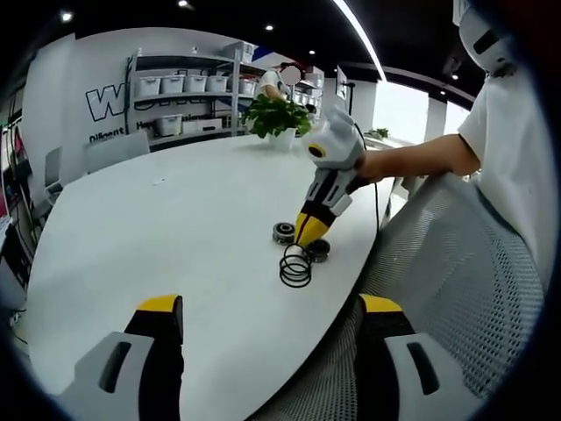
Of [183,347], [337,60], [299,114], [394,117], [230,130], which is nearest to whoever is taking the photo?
[183,347]

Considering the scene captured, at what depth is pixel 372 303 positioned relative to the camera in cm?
8.8

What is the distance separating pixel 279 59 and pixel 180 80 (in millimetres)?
2712

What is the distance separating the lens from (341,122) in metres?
0.211

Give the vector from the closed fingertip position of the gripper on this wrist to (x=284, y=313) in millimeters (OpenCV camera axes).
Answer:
(5, 56, 79)

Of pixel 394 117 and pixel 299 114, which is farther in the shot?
pixel 394 117

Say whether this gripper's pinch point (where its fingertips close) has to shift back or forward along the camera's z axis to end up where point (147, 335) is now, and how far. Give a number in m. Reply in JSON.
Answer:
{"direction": "back", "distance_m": 0.060}

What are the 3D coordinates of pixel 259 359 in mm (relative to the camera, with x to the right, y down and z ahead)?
(-17, 143, 143)

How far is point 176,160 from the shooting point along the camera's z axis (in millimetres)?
719

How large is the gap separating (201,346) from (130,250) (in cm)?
21.5

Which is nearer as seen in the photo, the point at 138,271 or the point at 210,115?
the point at 138,271

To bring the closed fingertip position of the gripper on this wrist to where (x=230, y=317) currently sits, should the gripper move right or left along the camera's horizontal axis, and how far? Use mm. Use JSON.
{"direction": "left", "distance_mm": 56}

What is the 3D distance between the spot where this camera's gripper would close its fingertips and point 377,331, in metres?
0.067

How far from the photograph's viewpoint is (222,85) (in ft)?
6.510

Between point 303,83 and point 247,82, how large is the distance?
5.789 feet

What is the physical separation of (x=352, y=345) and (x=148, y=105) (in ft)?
9.704

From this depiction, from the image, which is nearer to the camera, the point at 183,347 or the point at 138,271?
the point at 183,347

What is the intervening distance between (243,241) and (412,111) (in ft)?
19.642

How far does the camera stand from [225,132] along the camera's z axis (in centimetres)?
264.5

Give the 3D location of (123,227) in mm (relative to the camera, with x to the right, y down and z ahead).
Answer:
(-325, 27, 291)

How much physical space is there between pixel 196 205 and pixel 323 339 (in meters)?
0.359

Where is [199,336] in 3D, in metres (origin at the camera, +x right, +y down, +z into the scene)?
(-0.083, 0.130, 0.155)

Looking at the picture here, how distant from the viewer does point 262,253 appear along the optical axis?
28.0cm

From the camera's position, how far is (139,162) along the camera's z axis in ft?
2.369

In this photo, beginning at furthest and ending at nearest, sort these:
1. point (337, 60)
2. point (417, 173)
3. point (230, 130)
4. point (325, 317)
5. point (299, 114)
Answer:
point (337, 60) → point (230, 130) → point (299, 114) → point (417, 173) → point (325, 317)

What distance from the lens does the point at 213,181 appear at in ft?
1.688

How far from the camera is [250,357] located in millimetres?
144
